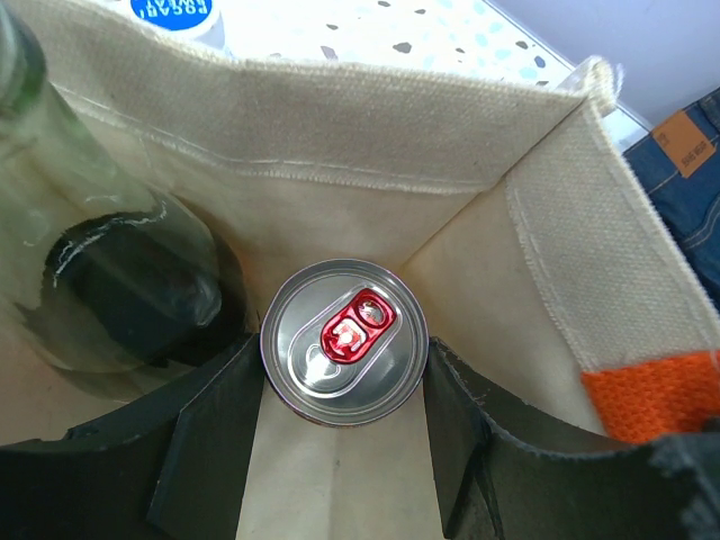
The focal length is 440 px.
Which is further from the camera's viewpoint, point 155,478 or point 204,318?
point 204,318

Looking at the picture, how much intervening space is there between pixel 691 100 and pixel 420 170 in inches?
19.51

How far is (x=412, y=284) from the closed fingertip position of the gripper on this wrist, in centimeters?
3.4

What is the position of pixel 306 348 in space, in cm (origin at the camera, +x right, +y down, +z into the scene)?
(-1.8, 2.2, 12.8)

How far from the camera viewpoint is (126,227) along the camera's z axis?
95mm

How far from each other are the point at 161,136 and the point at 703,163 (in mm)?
477

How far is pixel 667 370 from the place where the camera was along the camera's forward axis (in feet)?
0.270

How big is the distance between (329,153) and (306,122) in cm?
1.1

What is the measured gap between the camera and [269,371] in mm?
125

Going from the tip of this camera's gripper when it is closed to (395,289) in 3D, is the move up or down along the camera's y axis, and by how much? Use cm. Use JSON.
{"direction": "up", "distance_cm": 1.9}

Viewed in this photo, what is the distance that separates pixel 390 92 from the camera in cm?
8.1

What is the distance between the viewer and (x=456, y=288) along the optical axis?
0.135 m

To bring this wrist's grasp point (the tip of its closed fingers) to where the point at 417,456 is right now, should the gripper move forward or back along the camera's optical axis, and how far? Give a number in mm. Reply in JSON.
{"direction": "forward", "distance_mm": 70}

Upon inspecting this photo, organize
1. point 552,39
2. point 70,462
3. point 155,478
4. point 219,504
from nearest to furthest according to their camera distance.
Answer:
point 70,462, point 155,478, point 219,504, point 552,39

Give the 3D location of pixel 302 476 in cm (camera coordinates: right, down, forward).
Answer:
(-4.2, 13.1, 28.2)

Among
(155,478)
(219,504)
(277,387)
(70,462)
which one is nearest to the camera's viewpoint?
(70,462)

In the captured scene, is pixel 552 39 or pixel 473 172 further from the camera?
pixel 552 39

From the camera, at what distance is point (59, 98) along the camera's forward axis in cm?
6.3

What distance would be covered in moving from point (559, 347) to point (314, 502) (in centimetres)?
23.2

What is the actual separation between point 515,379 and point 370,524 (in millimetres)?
183

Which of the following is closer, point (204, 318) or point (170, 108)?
point (170, 108)

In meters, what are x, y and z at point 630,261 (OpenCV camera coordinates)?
(0.049, -0.002, 0.081)

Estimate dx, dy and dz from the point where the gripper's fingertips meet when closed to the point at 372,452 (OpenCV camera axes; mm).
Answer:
(12, 83, 113)

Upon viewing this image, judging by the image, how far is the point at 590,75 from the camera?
3.17 inches

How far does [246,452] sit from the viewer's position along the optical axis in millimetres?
122

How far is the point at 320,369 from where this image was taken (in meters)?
0.127

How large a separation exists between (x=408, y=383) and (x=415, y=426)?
0.098 meters
